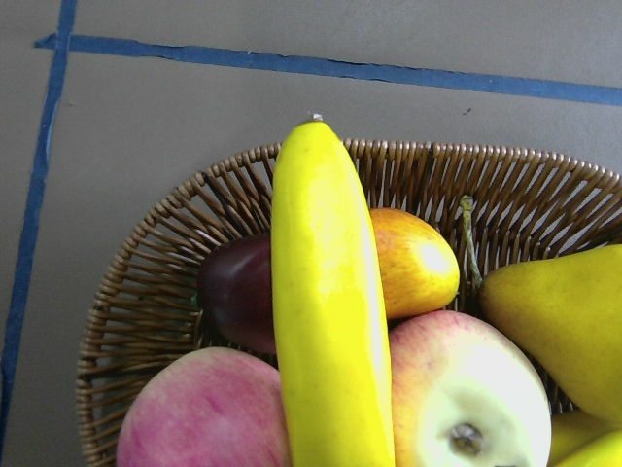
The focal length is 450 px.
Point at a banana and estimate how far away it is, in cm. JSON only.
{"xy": [331, 336], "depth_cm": 14.9}
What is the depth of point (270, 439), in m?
0.169
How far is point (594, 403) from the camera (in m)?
0.188
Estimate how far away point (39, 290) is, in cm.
26.0
